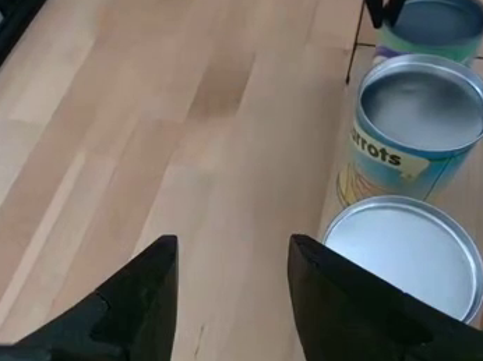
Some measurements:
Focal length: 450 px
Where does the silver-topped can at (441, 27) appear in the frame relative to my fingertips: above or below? above
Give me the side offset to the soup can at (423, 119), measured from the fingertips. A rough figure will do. 5 in right
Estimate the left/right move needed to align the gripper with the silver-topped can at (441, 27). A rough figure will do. 6 in right
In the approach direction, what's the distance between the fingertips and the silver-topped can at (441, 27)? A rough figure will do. ~8 in
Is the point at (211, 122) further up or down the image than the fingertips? up
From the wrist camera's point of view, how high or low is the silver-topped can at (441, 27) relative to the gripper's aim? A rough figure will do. 2 in up
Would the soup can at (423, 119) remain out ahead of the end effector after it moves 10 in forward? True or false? false
